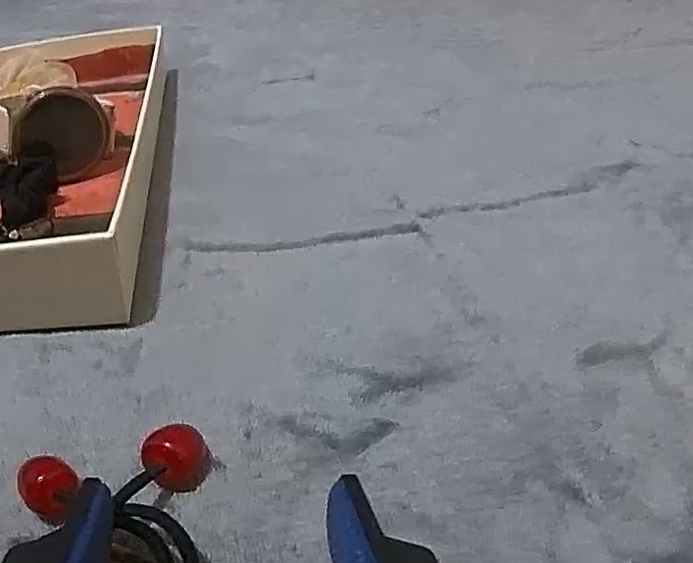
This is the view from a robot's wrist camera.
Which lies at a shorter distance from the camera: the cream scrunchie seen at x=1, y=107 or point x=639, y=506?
Between the cream scrunchie seen at x=1, y=107 and point x=639, y=506, the one that comes first in depth is point x=639, y=506.
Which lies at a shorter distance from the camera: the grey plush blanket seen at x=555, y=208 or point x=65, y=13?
Between the grey plush blanket seen at x=555, y=208 and point x=65, y=13, the one that comes first in depth is the grey plush blanket seen at x=555, y=208.
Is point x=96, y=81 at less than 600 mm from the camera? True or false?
True
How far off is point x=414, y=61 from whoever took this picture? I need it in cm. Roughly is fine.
The depth of point x=414, y=61 is 40 cm.
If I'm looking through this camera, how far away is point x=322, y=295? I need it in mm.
From the viewpoint of this photo, point x=322, y=295 is 201 mm away.
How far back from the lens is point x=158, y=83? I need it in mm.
Seen from the camera, point x=158, y=83 lies at a depth of 294 mm.
